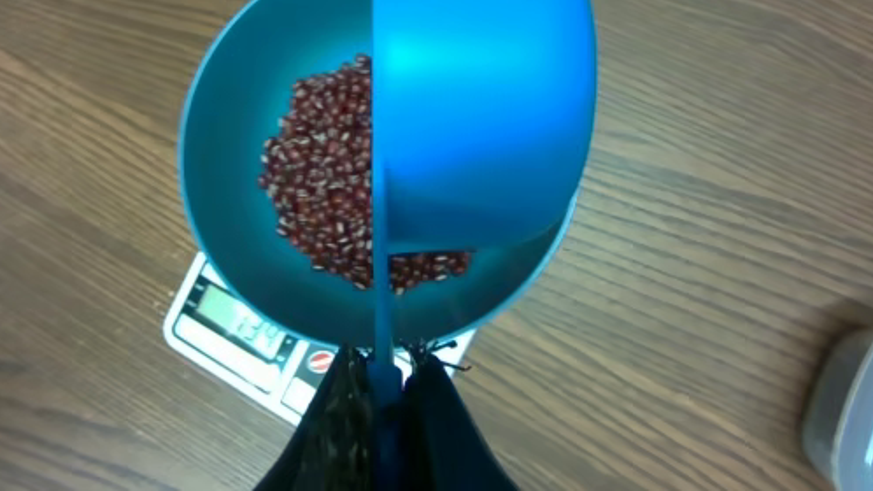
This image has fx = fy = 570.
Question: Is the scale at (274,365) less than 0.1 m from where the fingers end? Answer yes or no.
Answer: No

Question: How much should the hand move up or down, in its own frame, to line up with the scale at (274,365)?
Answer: 0.152 m down

